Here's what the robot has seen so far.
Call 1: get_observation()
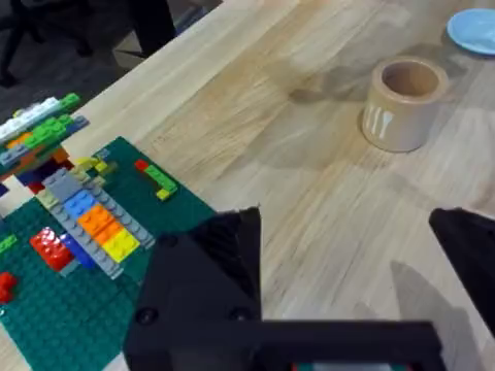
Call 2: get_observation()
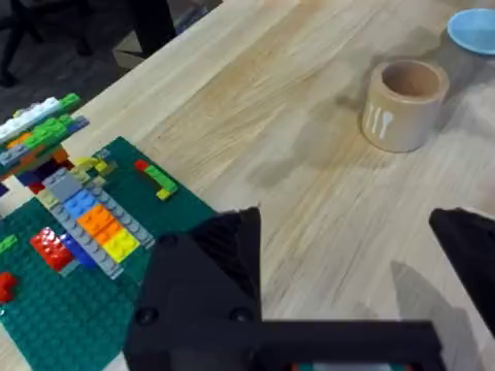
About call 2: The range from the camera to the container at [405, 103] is 28 centimeters.
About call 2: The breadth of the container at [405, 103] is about 6 centimeters.
